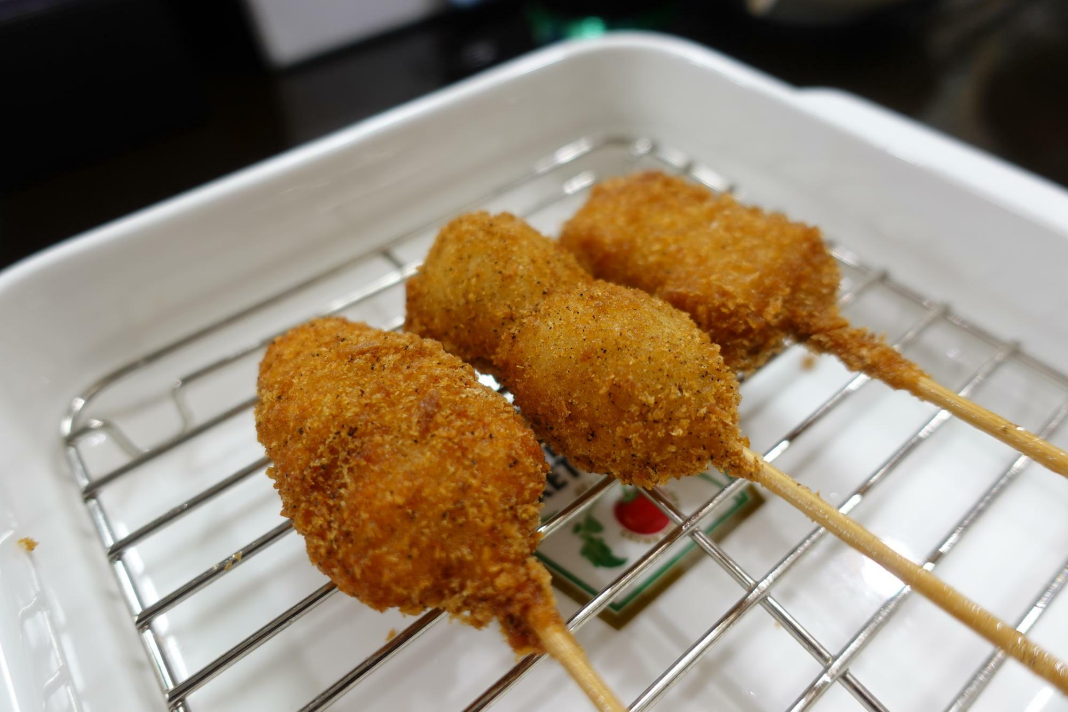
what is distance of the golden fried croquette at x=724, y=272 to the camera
15.5 centimeters
